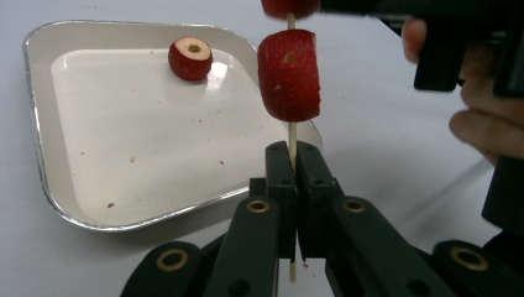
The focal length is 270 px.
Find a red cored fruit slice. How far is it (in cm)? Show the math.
Location: (288, 76)
Edges: (283, 31), (293, 122)
Size in pixels = √((293 - 283)² + (122 - 31)²) = 92 px
Actual size ≈ 2.7 cm
Depth = focal length × actual size / size in pixels = 270 × 2.7 / 92 = 7.9 cm
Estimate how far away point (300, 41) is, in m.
0.077
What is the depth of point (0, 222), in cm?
11.0
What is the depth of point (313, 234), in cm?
7.5
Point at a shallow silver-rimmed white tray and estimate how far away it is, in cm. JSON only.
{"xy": [42, 142], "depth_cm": 11.8}
